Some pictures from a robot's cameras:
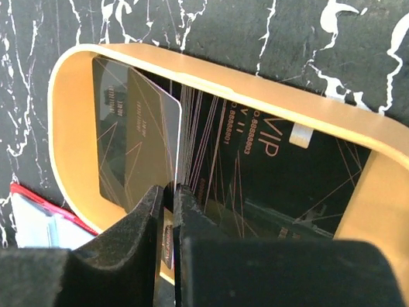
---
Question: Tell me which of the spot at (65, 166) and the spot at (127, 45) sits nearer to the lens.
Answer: the spot at (127, 45)

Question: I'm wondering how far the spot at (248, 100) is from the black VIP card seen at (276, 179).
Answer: 0.056m

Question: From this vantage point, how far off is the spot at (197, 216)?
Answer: 0.101m

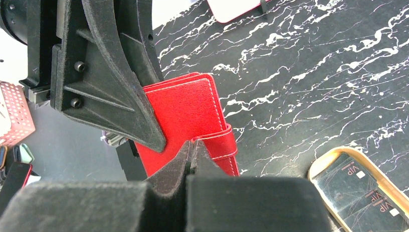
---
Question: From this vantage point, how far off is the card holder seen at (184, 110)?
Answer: 0.151m

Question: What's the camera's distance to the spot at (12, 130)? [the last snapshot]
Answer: 0.636m

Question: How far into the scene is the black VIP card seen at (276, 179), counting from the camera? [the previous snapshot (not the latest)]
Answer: 0.159m

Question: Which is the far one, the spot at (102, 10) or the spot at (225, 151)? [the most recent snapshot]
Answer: the spot at (225, 151)

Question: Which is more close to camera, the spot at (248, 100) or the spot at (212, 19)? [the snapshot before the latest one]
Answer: the spot at (248, 100)

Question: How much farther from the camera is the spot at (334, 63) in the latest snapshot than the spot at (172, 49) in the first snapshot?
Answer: 0.297m

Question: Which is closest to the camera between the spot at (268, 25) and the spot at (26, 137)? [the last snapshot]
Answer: the spot at (268, 25)

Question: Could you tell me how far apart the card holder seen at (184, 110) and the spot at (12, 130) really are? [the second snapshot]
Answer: 0.739m

